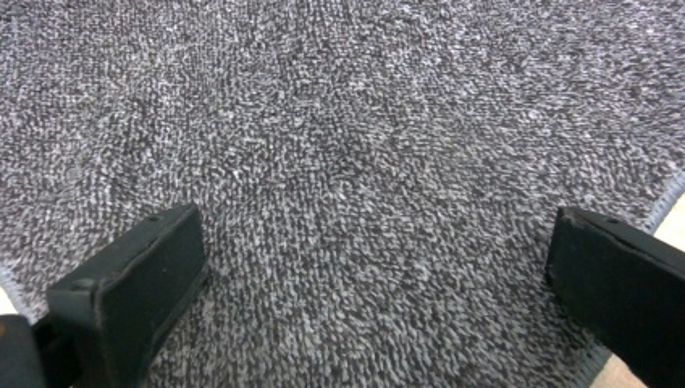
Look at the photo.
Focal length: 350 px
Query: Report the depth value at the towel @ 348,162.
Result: approximately 0.103 meters
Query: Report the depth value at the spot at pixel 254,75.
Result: approximately 0.121 meters
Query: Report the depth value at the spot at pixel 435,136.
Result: approximately 0.108 meters
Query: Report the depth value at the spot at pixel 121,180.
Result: approximately 0.100 meters
